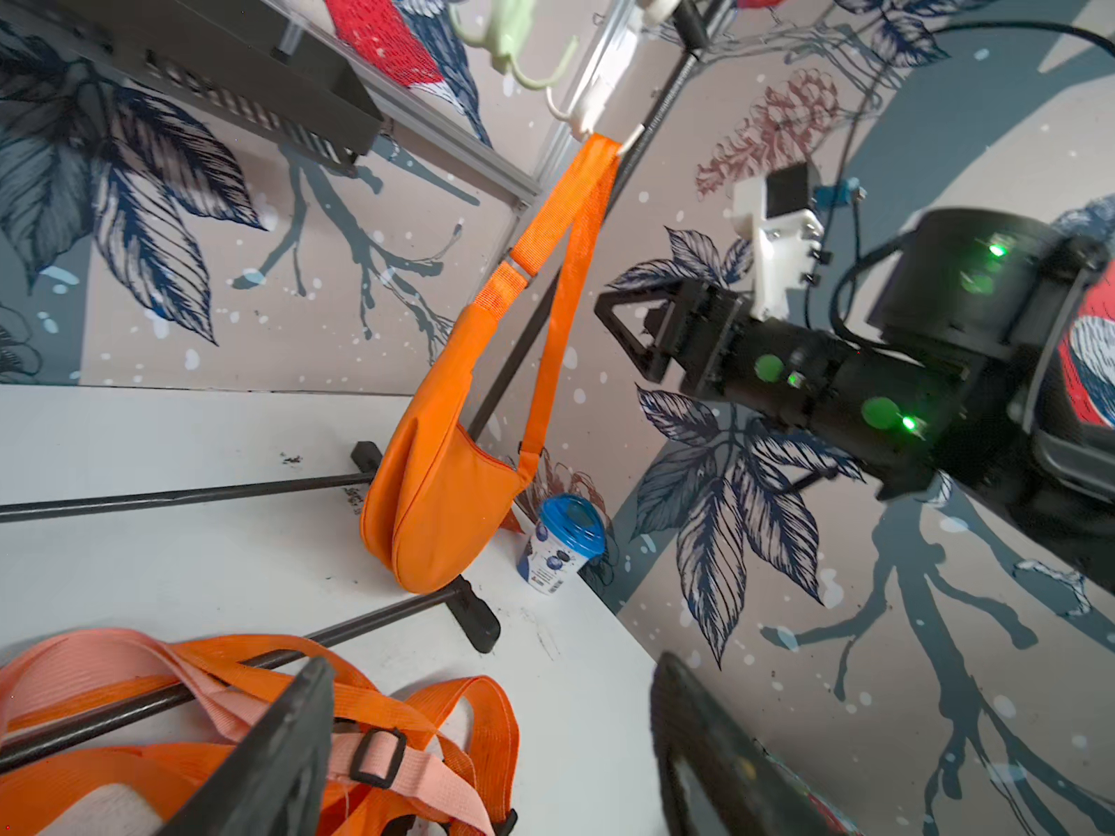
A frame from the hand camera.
Operator: The blue-lidded cup at 562,544 is how far from the camera? A rough figure will do. Spell it out.
Robot: Sixty centimetres
Operator: Please compute the straight-line distance between the strap at 585,218 and the bag at 437,493. A rough figure will do. Spell it out.
Robot: Twenty-six centimetres
Operator: Find the distance between the blue-lidded cup at 562,544 and the hook at 596,109. A rough figure will do. Spell it out.
Robot: Forty-five centimetres
